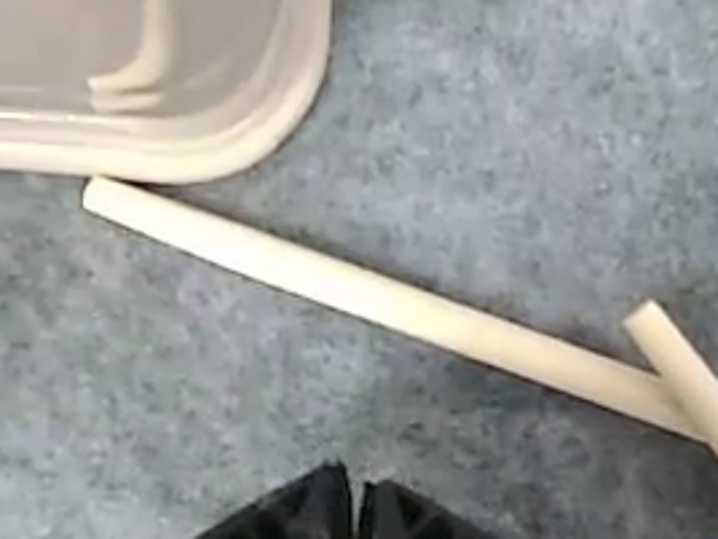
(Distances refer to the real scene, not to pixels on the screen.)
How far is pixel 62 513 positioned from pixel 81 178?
39 millimetres

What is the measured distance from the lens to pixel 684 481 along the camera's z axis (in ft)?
0.47

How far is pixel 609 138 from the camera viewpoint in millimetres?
147

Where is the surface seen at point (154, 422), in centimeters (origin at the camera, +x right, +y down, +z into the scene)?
(-2.4, 1.8, 14.4)

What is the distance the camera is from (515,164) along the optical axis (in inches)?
5.80

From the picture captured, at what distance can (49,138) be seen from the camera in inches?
5.60

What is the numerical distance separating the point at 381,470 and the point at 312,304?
2.1cm

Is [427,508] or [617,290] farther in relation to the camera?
[617,290]

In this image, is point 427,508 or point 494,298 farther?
point 494,298

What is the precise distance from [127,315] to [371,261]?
0.03m

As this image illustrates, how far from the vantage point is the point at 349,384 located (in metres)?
0.14

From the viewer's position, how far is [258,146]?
14.6cm

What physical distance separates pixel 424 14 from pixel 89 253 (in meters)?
0.05

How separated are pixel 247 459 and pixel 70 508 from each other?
2.1 cm

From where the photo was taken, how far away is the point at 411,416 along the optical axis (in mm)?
144

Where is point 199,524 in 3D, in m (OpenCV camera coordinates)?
(-0.019, 0.030, 0.143)

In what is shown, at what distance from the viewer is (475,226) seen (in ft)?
0.48

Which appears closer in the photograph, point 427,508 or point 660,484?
point 427,508

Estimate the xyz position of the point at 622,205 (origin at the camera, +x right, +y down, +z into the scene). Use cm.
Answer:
(3.2, -0.8, 14.7)

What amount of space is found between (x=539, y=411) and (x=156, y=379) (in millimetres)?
46

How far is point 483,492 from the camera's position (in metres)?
0.14
